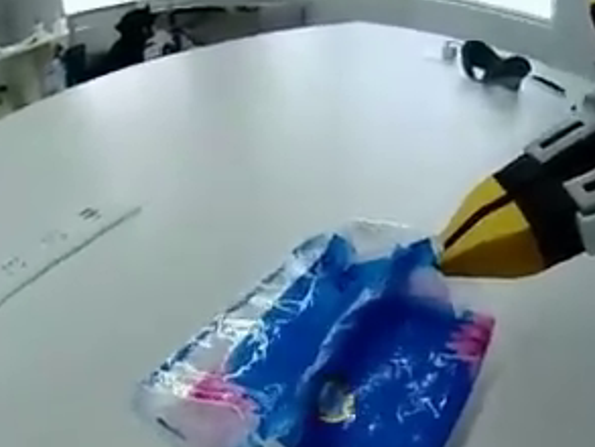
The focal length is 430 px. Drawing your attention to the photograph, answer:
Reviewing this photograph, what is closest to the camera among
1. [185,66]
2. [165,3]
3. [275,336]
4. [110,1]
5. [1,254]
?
[275,336]

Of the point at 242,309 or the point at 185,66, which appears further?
the point at 185,66

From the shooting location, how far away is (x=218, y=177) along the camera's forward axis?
400 mm

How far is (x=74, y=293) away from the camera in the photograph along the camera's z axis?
0.265 meters

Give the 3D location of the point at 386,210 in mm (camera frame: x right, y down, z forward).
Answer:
(74, -12, 354)

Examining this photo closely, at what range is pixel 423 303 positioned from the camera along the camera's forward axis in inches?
6.99

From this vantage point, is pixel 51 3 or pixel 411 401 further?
pixel 51 3

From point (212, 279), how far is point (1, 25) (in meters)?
5.749

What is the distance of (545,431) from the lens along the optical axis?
18.0 centimetres

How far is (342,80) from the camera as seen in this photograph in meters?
0.727

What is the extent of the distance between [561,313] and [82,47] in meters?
2.580

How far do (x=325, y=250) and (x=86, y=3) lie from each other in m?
4.128

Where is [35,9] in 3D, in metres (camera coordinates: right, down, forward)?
(-2.639, -2.453, 3.549)

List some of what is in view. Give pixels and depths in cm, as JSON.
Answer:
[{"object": "blue tissue pack", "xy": [336, 372], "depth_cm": 14.4}]

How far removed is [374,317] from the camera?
6.40 inches

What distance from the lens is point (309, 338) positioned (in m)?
0.155

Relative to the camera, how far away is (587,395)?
19.8 cm

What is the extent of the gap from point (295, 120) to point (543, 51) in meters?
1.794
